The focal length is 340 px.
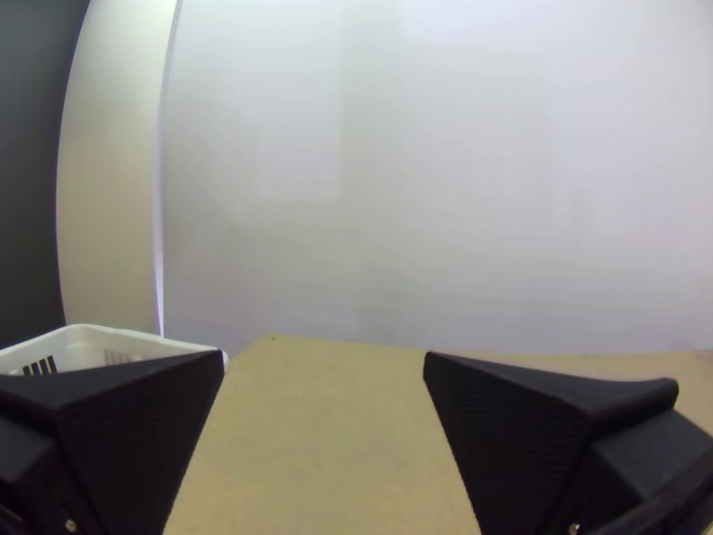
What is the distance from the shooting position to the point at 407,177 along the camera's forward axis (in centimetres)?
64.1

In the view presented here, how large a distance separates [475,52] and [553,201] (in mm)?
338

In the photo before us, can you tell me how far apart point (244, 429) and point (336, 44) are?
703 millimetres

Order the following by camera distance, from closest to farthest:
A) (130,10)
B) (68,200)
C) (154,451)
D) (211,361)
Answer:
(154,451) → (211,361) → (130,10) → (68,200)

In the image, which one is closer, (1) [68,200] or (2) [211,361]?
(2) [211,361]

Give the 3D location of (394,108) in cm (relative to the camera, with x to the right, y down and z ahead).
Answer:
(7.9, -30.9, 61.7)

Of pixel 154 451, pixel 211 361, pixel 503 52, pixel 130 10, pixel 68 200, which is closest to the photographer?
pixel 154 451

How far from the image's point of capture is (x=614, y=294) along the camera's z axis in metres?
0.600

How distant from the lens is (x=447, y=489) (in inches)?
9.63

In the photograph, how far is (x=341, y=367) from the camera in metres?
0.459

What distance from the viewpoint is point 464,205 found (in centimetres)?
63.4

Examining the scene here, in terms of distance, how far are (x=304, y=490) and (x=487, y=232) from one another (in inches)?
21.84

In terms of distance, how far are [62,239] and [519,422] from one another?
1.277m

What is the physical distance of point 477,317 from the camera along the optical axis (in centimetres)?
65.9

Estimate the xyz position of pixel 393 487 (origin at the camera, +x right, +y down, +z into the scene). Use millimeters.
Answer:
(36, 187, 248)

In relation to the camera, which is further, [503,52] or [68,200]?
[68,200]

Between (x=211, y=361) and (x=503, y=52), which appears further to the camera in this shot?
(x=503, y=52)

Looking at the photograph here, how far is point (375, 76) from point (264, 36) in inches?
10.94

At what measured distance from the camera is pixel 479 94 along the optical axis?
584 mm

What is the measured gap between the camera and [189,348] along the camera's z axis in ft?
1.511

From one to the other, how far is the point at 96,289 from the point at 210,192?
545mm

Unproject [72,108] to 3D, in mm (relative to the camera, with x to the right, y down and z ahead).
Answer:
(-913, -538, 742)

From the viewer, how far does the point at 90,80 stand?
2.340ft
